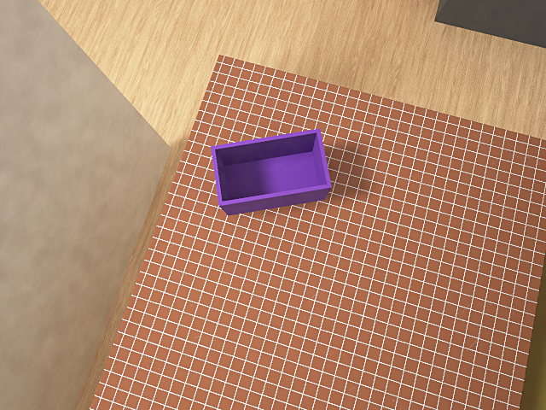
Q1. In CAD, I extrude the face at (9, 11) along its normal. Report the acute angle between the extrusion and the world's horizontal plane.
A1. 0°

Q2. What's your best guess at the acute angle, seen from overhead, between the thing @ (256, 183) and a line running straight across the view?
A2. 9°

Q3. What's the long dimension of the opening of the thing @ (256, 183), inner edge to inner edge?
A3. 5.7 in

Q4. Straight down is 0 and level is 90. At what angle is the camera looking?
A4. 11°

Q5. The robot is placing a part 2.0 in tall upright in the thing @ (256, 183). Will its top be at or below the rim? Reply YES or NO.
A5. YES

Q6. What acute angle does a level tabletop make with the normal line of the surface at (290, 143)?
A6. 0°

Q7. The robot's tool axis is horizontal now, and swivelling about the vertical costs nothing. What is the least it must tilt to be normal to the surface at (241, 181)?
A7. 90°

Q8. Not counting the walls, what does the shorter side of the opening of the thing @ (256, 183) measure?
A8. 3.0 in

